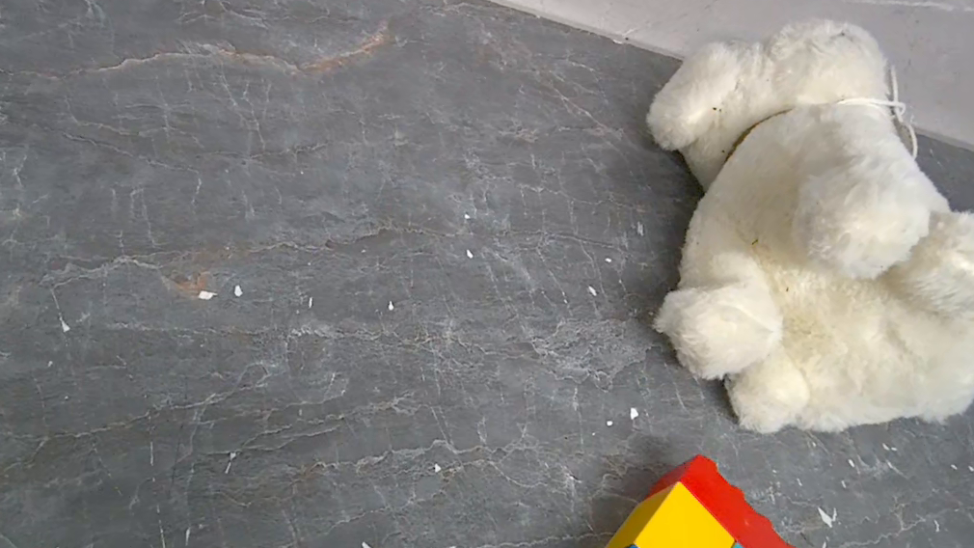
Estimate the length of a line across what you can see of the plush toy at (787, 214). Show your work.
Physical size ≈ 22.7 cm
Edges: (680, 67), (937, 419)
Apparent size = √((937 - 680)² + (419 - 67)²) = 436 px
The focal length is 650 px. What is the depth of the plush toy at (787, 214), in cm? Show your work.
Depth = focal length · physical size / apparent size = 650 · 22.7 / 436 = 33.8 cm
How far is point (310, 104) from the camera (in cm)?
36.8
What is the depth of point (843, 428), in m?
0.34
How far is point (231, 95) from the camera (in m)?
0.35
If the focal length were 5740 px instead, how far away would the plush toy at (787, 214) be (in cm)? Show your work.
Depth = focal length · physical size / apparent size = 5740 · 22.7 / 436 = 298.8 cm
